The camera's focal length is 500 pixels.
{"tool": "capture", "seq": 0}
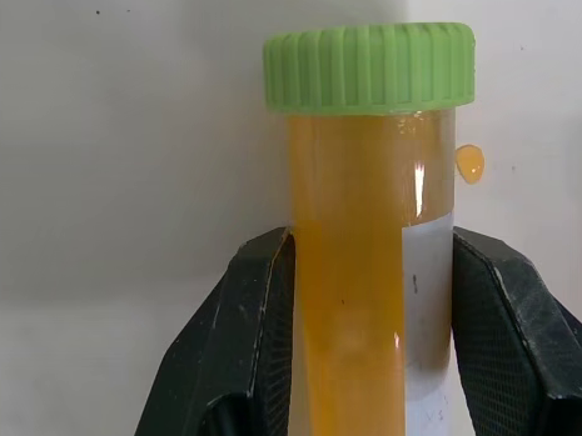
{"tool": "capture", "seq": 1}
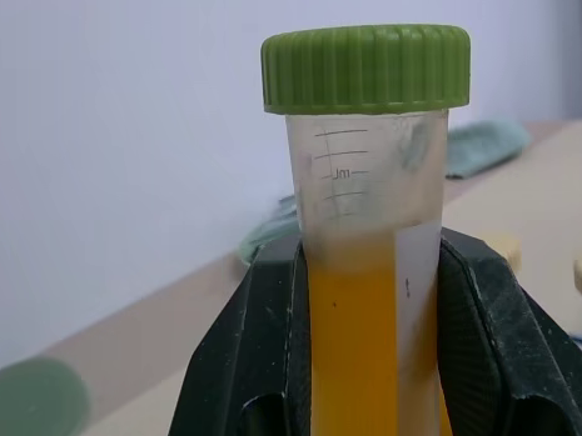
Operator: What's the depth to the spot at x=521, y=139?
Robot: 28.6 inches
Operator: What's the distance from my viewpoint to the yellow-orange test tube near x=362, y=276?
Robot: 3.1 inches
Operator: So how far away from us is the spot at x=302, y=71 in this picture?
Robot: 2.7 inches
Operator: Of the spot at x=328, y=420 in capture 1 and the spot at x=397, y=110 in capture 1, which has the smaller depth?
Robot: the spot at x=397, y=110 in capture 1
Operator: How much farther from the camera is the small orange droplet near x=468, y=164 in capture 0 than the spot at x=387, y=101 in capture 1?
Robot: 1.3 inches
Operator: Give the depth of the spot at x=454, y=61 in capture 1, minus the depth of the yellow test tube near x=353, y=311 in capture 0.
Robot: -0.8 inches
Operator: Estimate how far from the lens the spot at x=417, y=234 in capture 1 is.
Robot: 3.0 inches
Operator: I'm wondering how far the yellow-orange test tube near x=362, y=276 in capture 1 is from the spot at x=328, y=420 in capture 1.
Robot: 1.2 inches
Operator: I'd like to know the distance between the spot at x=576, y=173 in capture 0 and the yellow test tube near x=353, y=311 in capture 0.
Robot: 2.4 inches
